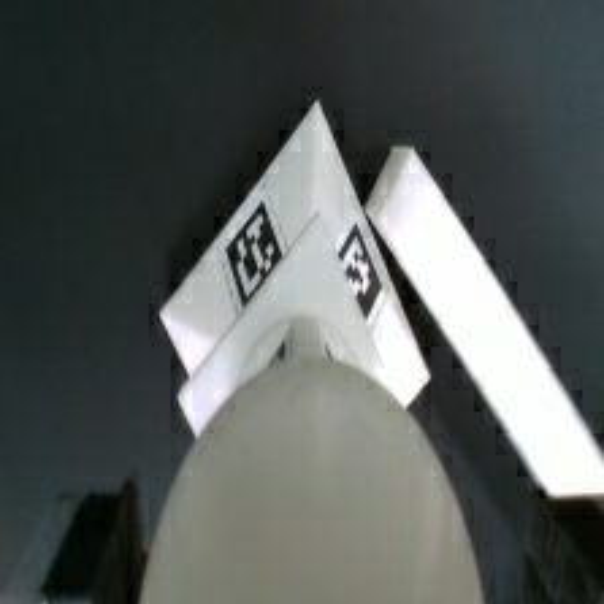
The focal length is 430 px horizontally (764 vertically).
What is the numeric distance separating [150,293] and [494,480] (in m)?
0.172

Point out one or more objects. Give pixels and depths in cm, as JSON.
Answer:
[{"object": "bulb", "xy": [302, 488], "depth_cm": 7.4}]

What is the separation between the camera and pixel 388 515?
0.072 meters

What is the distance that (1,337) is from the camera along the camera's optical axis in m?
0.195

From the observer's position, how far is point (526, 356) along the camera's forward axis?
0.171 m

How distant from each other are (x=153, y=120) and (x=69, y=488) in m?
0.106

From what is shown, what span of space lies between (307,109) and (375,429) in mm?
127

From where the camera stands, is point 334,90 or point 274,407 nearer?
point 274,407

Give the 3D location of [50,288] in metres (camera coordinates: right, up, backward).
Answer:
(-0.113, 0.003, -0.193)

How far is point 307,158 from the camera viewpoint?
17.6 cm

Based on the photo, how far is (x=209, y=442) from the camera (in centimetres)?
7.7

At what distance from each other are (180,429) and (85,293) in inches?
2.14

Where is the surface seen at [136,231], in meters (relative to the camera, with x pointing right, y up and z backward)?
(-0.073, 0.018, -0.191)

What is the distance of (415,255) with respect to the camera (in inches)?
6.49

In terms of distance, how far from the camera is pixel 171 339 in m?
0.186

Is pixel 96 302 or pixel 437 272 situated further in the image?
pixel 96 302

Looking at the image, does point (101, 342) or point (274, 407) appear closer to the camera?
point (274, 407)

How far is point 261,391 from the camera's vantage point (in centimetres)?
8.0
